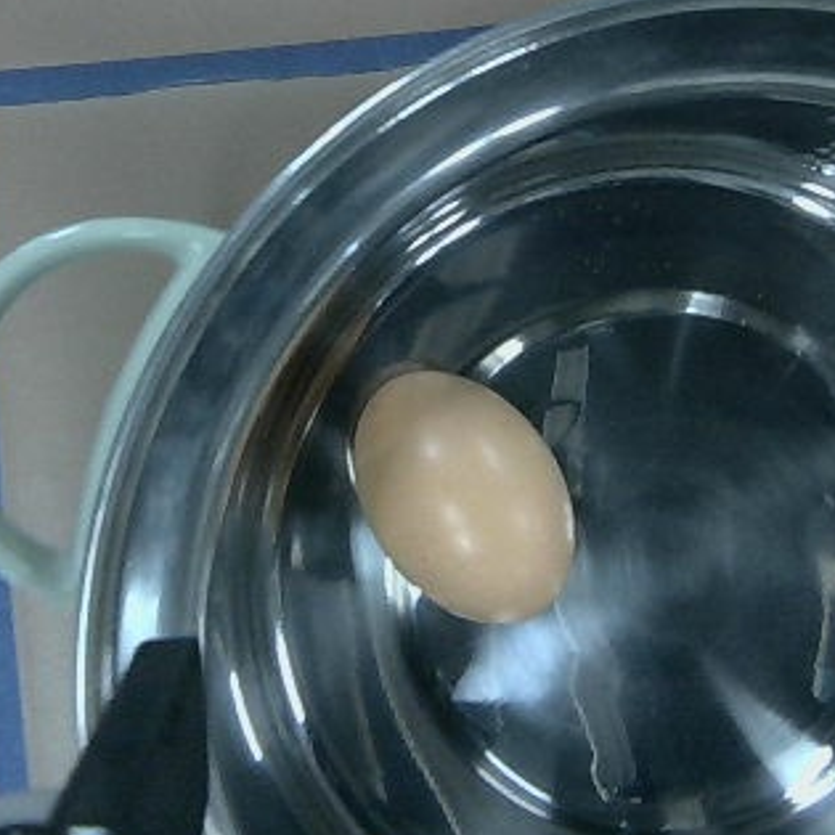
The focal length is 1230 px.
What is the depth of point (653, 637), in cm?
30.0
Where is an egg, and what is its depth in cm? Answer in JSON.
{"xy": [459, 481], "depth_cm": 27.5}
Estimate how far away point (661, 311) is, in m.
0.30
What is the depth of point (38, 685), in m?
0.33
